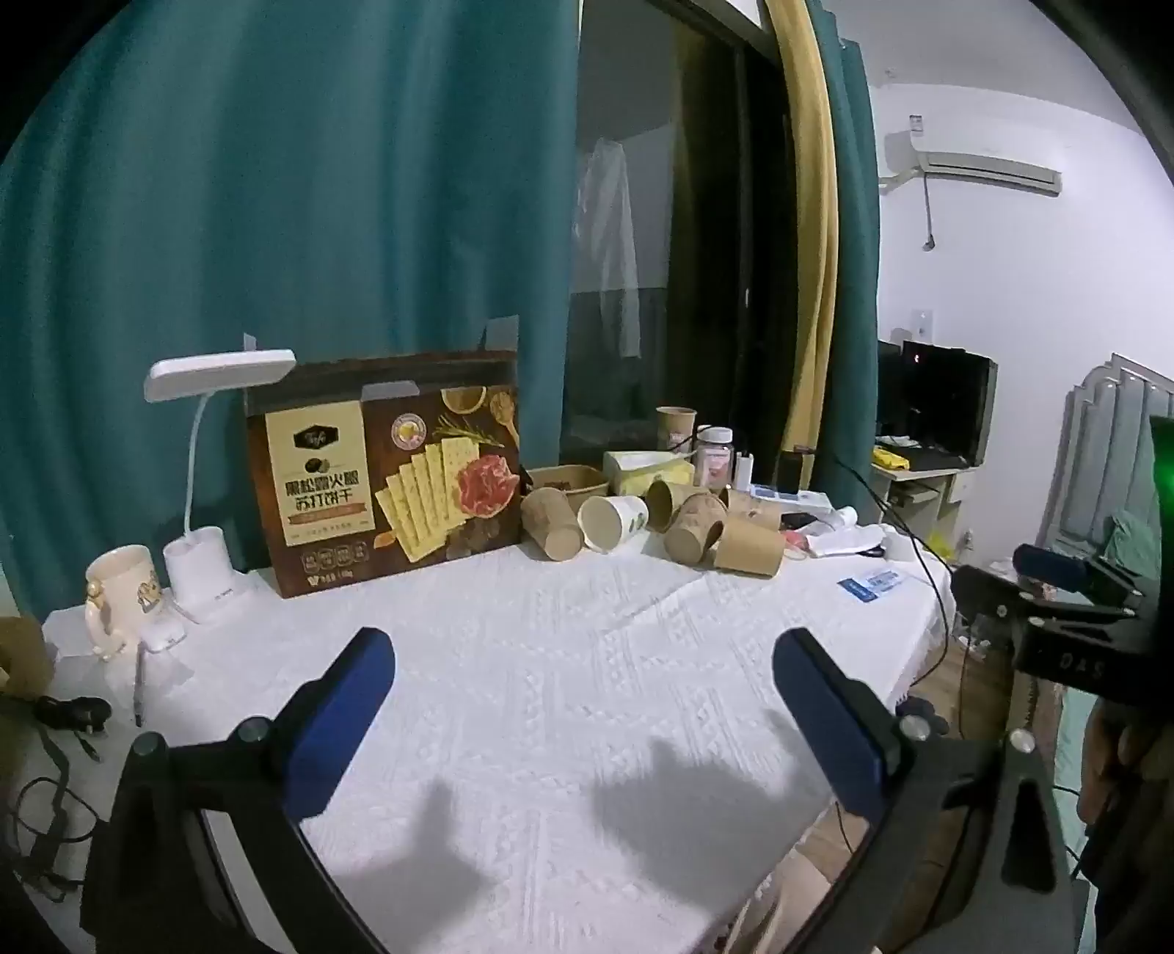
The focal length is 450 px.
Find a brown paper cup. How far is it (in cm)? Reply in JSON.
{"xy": [548, 518], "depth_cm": 58.6}
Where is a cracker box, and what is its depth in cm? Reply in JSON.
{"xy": [385, 465], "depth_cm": 48.9}
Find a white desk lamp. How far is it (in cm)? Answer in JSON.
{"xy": [205, 584], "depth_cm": 39.8}
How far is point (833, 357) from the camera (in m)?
1.081
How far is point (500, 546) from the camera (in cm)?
61.6
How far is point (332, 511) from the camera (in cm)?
46.5
